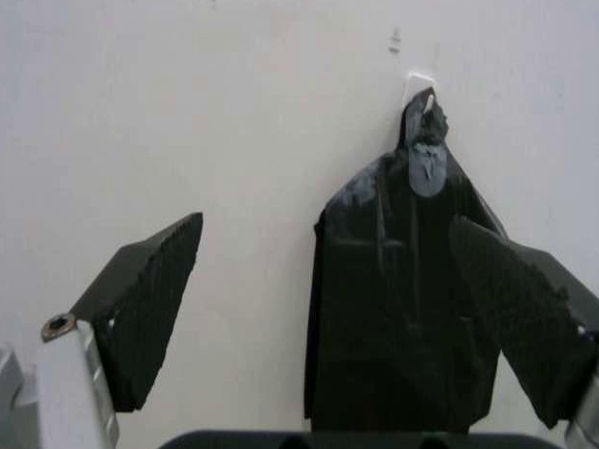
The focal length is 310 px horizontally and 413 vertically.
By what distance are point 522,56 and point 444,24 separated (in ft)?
0.501

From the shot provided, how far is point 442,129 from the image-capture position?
479mm

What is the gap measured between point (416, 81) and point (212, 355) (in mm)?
459

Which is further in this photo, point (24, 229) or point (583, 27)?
point (583, 27)

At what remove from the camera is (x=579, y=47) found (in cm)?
54.1

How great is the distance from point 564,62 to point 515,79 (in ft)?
0.322

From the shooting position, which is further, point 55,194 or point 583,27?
point 583,27

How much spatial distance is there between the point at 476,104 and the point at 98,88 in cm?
57.5

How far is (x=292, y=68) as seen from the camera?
0.460 metres

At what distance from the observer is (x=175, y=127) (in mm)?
442

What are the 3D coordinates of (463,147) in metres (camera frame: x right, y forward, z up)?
(0.277, 0.526, 0.097)

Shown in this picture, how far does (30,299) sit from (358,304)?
47.2 cm

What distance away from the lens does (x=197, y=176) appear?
0.456 metres

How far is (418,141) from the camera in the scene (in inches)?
18.41

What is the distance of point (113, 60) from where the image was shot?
1.363 feet

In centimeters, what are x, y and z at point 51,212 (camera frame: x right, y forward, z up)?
(-34.1, 42.6, 1.2)

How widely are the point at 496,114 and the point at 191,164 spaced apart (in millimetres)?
503

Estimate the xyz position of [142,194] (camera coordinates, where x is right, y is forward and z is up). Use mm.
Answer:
(-223, 445, 32)

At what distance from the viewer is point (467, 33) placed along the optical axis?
50.1 centimetres

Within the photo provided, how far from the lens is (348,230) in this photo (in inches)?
18.17
